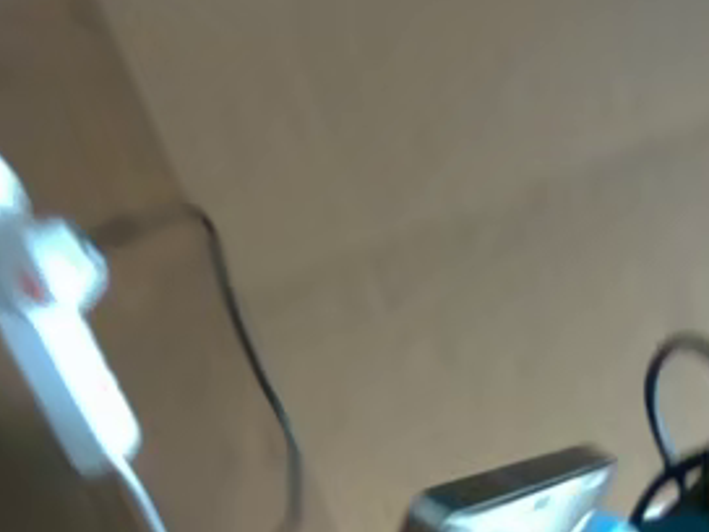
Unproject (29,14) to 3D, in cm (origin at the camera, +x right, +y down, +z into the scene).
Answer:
(-26.7, -20.5, 72.0)

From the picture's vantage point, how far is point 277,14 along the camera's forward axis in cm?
87.1

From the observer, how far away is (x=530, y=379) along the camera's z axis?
0.916 metres

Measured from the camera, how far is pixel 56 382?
50.6cm

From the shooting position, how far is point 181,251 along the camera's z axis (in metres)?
0.845

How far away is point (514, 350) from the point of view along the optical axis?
91.2 cm

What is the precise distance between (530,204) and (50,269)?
53.6 cm

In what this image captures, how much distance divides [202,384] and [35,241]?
1.044ft

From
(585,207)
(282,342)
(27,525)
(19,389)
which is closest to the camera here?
(27,525)

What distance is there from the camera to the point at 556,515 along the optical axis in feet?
0.573

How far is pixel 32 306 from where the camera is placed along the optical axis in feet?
1.577

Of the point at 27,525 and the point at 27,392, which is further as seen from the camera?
the point at 27,392

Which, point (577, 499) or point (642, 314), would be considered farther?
point (642, 314)

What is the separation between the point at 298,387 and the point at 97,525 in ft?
1.467

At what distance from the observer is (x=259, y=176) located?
2.984ft

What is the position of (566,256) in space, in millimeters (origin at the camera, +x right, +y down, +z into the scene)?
(222, -8, 884)

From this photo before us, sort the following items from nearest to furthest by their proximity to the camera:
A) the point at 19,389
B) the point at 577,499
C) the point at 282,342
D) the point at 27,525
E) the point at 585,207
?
1. the point at 577,499
2. the point at 27,525
3. the point at 19,389
4. the point at 585,207
5. the point at 282,342

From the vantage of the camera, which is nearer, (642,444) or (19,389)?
(19,389)

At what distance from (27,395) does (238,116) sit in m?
0.464

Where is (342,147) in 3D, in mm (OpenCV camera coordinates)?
(-12, -121, 891)

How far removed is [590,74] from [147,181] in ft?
1.460

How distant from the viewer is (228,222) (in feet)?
3.032

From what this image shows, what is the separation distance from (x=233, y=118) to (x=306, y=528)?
1.433 feet
